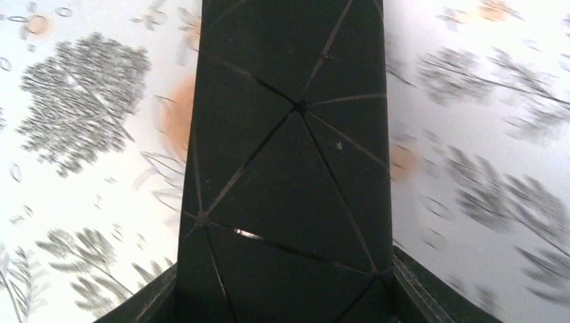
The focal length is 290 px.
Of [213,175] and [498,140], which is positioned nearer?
[213,175]

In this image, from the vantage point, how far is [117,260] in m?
0.111

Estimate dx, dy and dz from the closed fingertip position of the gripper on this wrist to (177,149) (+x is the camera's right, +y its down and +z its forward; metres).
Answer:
(-0.046, -0.040, 0.022)

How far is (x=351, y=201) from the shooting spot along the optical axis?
73mm

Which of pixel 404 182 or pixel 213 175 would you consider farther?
pixel 404 182

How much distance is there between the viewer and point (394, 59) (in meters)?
0.117

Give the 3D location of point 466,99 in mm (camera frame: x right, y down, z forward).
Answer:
(71, -25, 112)

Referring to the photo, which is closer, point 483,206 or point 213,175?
point 213,175

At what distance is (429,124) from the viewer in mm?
111

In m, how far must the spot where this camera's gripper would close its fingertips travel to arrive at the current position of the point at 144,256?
0.058

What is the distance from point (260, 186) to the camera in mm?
73

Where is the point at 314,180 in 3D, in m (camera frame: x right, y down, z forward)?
(0.007, 0.004, 0.073)

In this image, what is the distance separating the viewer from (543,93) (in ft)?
0.362

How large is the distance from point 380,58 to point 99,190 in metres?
0.115

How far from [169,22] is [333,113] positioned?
0.095 m

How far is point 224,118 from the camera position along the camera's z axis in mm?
76

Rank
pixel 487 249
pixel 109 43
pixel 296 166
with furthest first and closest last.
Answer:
1. pixel 109 43
2. pixel 487 249
3. pixel 296 166

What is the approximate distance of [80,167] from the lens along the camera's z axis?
4.65 inches

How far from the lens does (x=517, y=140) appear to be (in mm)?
108

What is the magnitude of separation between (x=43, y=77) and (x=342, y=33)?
13.2cm

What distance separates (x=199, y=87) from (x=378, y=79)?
4.8cm

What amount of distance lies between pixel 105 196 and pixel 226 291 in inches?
3.00

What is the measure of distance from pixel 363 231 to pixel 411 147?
5.3cm

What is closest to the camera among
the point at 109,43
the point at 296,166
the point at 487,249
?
the point at 296,166

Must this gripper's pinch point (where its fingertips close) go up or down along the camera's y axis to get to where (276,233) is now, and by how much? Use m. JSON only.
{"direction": "up", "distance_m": 0.017}

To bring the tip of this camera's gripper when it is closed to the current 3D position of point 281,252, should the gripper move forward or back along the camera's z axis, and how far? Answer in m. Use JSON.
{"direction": "back", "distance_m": 0.025}

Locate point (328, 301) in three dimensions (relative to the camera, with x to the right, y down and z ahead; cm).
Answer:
(1.0, 3.3, 7.0)
